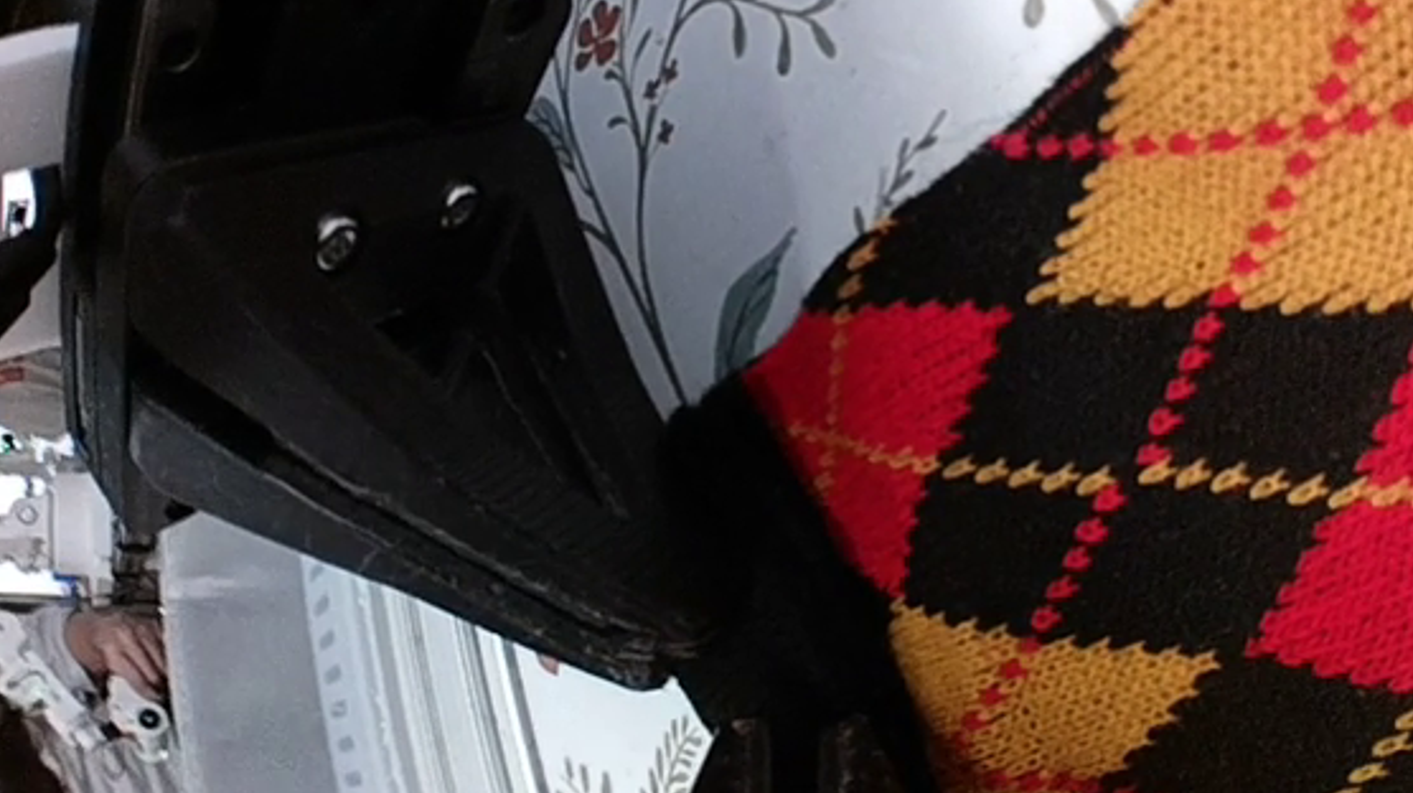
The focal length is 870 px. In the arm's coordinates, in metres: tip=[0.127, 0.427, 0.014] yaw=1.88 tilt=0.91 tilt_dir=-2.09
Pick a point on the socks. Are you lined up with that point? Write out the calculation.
Socks: pixel (1241, 415)
Where the gripper would land if lowered straight down: (798, 750)
Gap right in the picture: about 0.051 m
Gap up in the picture: about 0.036 m
Picture right, in the arm's axes = (cos(yaw), sin(yaw)) = (cos(1.88), sin(1.88)) = (-0.304, 0.953)
Picture up, in the arm's axes = (-sin(yaw), cos(yaw)) = (-0.953, -0.304)
Move = gap right * picture right + gap up * picture up = 0.051 * (-0.304, 0.953) + 0.036 * (-0.953, -0.304) = (-0.050, 0.038) m
New position = tip + move = (0.127, 0.427) + (-0.050, 0.038) = (0.077, 0.465) m
Distance to move = sqrt((-0.050)^2 + 0.038^2) = 0.063 m
Lined up (within 0.02 m)? 0.063 >= 0.02, so no
